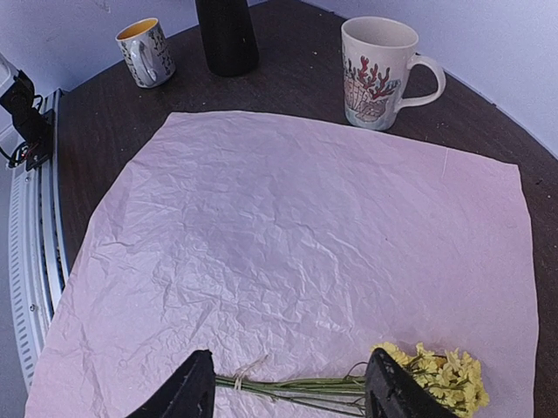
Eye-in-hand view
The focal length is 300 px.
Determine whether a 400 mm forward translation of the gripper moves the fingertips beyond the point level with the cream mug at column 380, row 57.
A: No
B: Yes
B
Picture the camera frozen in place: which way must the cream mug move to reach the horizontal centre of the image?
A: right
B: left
B
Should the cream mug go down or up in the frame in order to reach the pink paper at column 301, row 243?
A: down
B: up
A
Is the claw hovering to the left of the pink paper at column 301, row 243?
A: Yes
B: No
A
